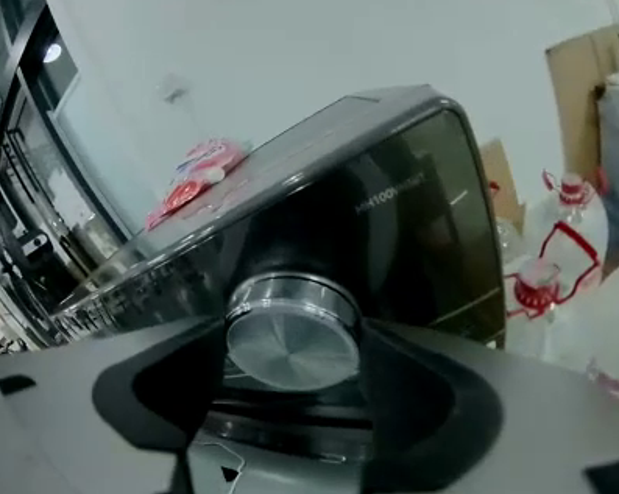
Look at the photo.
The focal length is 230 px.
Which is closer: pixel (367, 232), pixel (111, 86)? pixel (367, 232)
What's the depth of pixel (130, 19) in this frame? approx. 50.2 cm
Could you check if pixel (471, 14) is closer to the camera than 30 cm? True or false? false
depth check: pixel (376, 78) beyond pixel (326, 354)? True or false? true
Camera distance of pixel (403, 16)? approx. 51.1 cm
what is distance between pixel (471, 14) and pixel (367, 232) approx. 98.5 cm
